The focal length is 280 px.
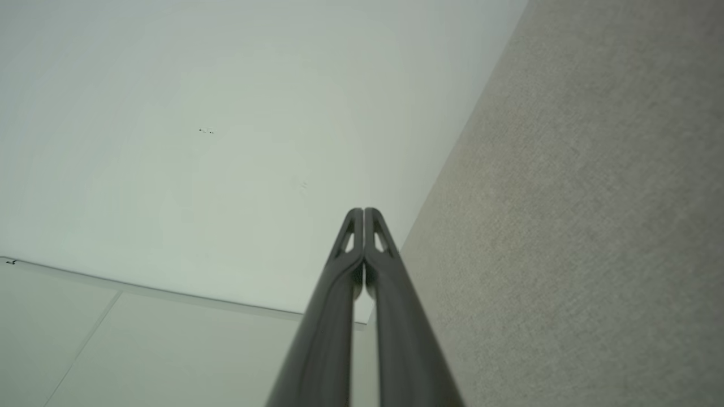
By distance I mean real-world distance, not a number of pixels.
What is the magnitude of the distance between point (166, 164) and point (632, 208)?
869 millimetres

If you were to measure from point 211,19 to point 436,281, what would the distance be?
61.7 cm

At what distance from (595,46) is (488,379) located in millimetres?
271

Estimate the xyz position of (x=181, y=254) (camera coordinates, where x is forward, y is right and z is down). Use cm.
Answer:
(90.8, -59.7, 18.5)

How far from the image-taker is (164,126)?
2.125ft

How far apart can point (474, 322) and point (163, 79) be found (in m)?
0.733

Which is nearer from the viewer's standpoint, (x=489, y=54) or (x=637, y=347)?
(x=637, y=347)

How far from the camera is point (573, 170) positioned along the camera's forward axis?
188 mm

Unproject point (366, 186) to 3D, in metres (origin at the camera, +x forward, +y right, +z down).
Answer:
(0.720, 0.015, -0.034)

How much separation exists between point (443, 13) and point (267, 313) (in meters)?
1.019

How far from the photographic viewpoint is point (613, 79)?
0.564ft

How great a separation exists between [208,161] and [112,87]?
25.3 centimetres

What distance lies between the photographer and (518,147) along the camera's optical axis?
0.254 m

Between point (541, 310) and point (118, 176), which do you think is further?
point (118, 176)

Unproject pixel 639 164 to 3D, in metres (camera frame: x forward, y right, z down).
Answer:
(0.146, 0.155, -0.019)

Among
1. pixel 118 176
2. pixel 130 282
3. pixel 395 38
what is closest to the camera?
pixel 395 38

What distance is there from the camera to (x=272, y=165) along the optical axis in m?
0.699

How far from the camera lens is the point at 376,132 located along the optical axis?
2.066 ft

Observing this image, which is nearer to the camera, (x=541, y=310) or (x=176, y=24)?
(x=541, y=310)

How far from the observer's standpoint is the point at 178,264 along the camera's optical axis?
3.052ft

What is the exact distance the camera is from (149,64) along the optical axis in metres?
0.569

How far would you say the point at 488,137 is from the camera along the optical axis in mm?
313

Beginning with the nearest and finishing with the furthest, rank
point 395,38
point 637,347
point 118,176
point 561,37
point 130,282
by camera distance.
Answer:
point 637,347 → point 561,37 → point 395,38 → point 118,176 → point 130,282
